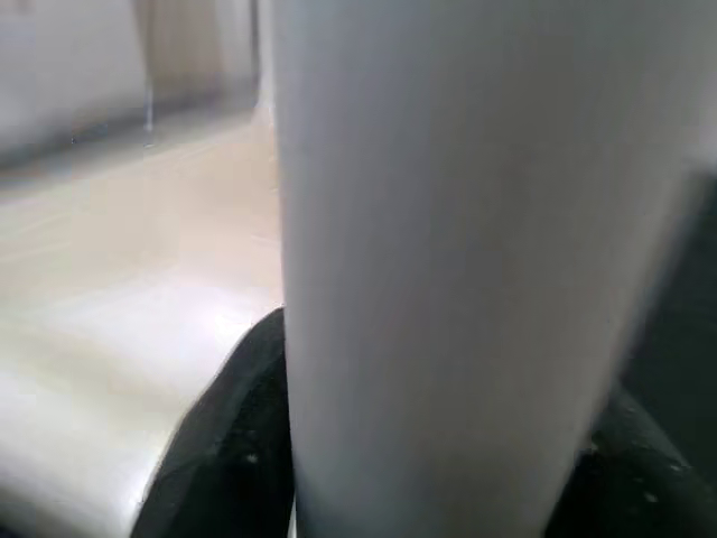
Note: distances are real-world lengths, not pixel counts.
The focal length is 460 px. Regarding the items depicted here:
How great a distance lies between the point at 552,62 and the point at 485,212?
1.5 cm

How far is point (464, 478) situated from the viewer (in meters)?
0.054

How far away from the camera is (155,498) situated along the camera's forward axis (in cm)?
5.6

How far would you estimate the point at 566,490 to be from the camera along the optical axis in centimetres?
6.0

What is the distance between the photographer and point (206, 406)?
0.062m

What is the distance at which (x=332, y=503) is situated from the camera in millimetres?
59

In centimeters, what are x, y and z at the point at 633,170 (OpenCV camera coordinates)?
(2.8, -1.0, 4.7)

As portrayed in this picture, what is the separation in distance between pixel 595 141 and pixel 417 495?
0.045 metres

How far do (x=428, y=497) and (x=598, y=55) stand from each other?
0.168 ft

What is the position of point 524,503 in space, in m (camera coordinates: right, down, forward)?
(0.021, 0.030, 0.057)

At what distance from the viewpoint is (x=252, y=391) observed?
6.2cm

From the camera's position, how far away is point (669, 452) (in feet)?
0.192

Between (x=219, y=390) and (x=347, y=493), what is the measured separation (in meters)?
0.022

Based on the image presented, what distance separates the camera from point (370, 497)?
5.7 centimetres

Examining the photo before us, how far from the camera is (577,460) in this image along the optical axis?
59 mm

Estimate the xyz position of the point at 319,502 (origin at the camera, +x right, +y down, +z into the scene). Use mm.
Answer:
(-5, 32, 61)

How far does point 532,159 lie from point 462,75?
0.011 m
